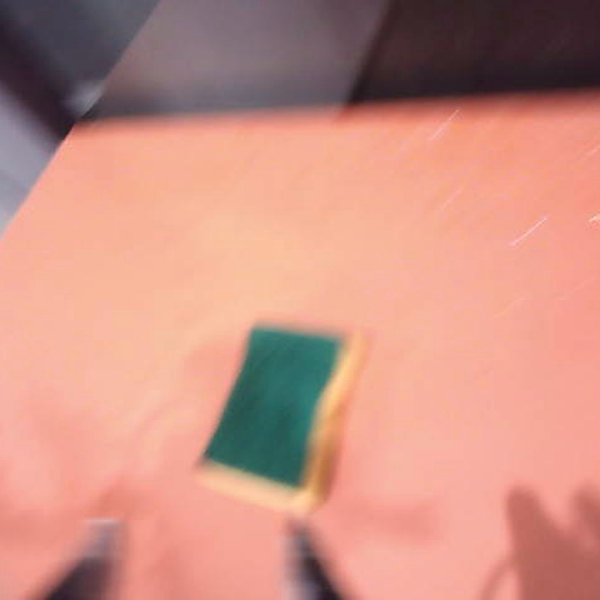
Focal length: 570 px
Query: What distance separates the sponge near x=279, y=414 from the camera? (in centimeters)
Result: 33.2 centimeters, roughly.
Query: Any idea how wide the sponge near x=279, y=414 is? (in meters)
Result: Best guess: 0.069 meters.
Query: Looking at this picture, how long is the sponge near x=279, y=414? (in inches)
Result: It's 4.3 inches long.
